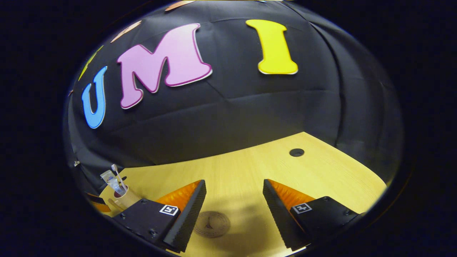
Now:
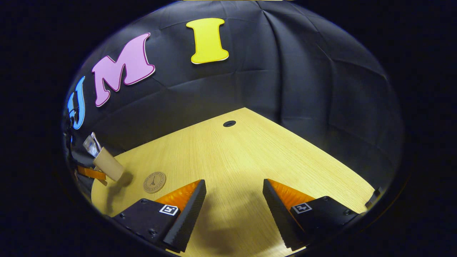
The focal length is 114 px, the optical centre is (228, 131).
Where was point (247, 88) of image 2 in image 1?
[311, 110]
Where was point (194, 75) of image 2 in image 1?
[260, 87]
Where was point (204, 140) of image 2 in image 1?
[274, 173]
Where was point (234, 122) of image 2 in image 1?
[302, 151]
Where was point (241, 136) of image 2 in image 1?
[318, 172]
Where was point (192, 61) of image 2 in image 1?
[260, 69]
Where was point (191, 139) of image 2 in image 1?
[255, 169]
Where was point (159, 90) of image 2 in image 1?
[214, 100]
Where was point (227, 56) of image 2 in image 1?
[296, 70]
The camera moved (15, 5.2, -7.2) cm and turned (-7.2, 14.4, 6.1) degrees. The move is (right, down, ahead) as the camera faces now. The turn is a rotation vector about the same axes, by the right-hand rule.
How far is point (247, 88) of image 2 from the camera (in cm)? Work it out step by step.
In image 1: (311, 110)
Lens distortion: too large to triangulate
Depth by eye ≈ 54.4 cm
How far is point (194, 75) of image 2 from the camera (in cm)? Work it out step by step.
In image 1: (260, 87)
Lens distortion: too large to triangulate
Depth by eye ≈ 41.7 cm
